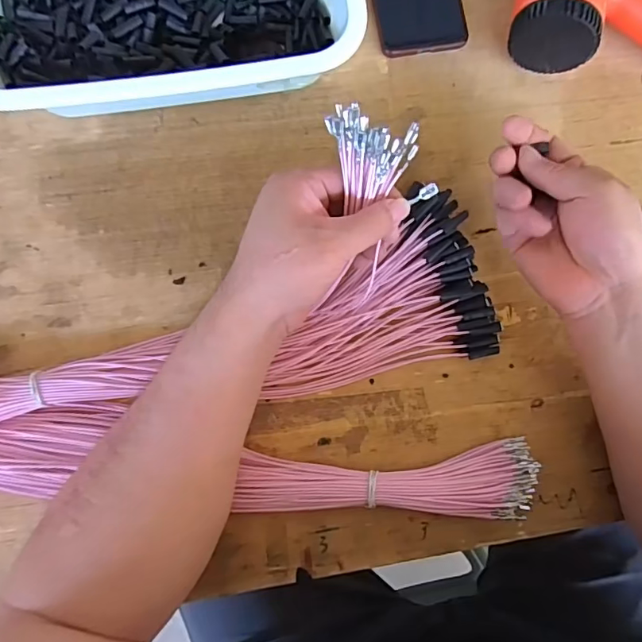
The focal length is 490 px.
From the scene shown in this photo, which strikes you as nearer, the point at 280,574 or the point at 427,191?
the point at 427,191

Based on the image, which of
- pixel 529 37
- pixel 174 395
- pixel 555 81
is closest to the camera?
pixel 174 395

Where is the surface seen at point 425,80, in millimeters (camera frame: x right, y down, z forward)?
(93, -211, 417)

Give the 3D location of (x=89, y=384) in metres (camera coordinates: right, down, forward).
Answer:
(-0.167, 0.046, 0.371)

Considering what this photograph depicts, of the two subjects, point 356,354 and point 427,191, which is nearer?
point 427,191

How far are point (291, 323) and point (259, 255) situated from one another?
59mm

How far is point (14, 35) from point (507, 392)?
1.527 ft

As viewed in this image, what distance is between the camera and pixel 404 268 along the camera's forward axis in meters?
0.383

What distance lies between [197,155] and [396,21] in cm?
20.7

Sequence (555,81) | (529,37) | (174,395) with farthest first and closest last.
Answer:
(555,81) > (529,37) > (174,395)

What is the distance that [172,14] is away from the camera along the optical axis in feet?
1.298

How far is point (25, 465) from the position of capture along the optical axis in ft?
1.230

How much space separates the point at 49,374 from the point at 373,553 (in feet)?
0.916

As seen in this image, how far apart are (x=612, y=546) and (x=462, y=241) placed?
0.331 metres

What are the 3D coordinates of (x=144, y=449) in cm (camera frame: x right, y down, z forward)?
(-10.7, 7.8, 30.8)

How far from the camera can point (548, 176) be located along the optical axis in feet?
1.066

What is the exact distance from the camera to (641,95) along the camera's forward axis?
16.18 inches

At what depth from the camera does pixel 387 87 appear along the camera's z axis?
0.417m

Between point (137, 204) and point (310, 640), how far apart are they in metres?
0.423

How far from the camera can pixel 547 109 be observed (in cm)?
41.0

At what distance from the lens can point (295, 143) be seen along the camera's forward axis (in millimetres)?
415

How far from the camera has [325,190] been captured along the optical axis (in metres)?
0.320

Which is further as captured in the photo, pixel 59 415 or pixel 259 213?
pixel 59 415
